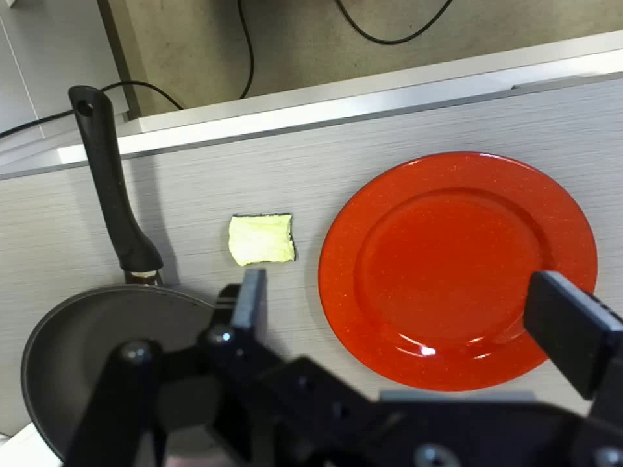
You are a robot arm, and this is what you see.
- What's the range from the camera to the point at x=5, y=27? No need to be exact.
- 91 cm.
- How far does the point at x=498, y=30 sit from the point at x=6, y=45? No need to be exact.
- The distance is about 111 cm.
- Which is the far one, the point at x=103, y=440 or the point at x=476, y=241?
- The more distant is the point at x=476, y=241.
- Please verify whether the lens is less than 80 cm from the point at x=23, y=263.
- Yes.
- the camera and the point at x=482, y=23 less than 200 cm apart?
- Yes.
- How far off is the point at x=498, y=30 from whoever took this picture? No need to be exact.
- The point at x=498, y=30 sits about 120 cm away.
